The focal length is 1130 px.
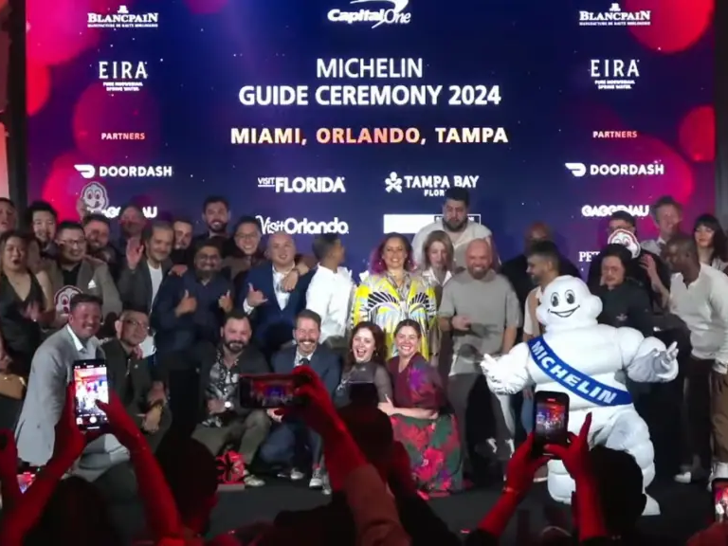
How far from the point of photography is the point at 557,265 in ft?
21.4

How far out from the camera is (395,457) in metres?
2.58

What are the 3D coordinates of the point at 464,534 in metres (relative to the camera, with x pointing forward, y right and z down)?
(5.43, 0.48, 1.25)

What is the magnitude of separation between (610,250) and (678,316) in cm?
54

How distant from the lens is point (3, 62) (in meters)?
7.79

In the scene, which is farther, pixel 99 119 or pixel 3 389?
pixel 99 119

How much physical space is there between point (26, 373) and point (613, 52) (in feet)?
14.5

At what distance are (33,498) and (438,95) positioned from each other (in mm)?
5790

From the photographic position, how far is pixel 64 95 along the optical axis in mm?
7808

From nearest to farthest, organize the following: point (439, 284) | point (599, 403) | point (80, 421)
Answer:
point (80, 421)
point (599, 403)
point (439, 284)

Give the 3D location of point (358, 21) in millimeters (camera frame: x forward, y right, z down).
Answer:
(7871, -36, -1745)

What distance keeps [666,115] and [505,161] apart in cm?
114

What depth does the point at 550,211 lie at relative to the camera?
7845 millimetres

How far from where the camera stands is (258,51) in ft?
25.8

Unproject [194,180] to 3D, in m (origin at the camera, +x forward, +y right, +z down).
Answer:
(7.83, -1.17, -0.64)

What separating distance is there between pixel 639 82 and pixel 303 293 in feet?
9.26

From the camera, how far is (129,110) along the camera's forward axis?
7.81 meters

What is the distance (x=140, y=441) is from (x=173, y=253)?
4.81 metres

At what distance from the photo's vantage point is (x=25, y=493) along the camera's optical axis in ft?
8.30

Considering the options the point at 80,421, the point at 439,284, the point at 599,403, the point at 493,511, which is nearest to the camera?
the point at 493,511

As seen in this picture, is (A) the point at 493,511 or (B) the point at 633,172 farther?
(B) the point at 633,172

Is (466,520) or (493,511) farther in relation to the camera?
(466,520)

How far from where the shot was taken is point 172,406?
22.1 ft
